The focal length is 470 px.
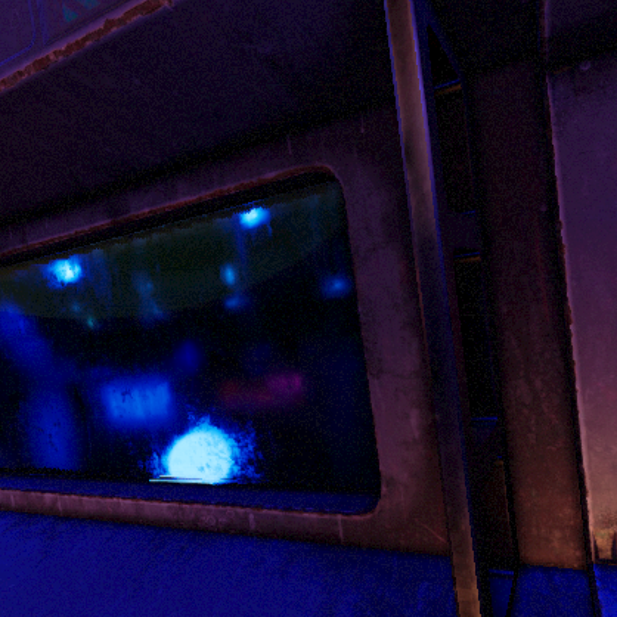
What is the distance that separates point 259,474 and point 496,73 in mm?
1612

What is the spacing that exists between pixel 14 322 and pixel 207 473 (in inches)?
54.5

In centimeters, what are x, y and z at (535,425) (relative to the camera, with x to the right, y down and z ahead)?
(63, 33, 129)

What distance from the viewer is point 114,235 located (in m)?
2.13

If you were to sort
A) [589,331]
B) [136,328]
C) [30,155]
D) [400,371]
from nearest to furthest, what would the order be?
[589,331] < [400,371] < [30,155] < [136,328]

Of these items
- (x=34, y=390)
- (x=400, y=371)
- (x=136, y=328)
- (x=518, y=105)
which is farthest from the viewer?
(x=34, y=390)

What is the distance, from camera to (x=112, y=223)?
1936 millimetres

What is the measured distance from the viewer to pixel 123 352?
2202 mm

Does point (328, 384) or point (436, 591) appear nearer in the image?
point (436, 591)

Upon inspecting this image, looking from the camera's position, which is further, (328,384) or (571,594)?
(328,384)

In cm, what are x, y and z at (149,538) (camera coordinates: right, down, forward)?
(-65, 95, 188)

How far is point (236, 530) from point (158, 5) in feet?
5.45

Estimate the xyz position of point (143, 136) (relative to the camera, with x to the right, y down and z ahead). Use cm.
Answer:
(-53, -54, 158)

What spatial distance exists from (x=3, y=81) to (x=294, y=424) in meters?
1.40

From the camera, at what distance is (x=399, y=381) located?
145 cm

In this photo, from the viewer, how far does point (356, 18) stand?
115 cm

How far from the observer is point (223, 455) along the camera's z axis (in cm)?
199

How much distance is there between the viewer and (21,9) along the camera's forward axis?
1.29 metres

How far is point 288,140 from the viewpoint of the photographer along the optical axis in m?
1.57

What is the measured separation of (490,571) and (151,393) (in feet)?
5.08

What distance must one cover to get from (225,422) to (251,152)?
1074mm

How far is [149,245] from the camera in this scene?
209 cm

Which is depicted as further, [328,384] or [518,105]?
[328,384]
